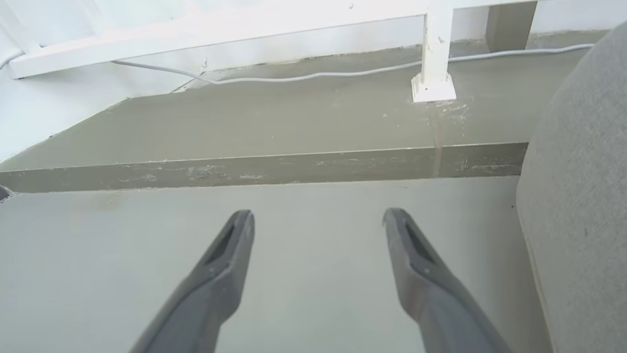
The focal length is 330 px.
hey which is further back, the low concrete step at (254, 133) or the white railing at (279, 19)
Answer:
low concrete step
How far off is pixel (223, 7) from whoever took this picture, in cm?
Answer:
79.5
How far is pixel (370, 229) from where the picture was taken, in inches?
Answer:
20.8
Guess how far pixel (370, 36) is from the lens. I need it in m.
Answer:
0.772
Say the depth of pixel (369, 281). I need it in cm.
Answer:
46.9
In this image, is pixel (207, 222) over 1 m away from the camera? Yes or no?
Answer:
No.
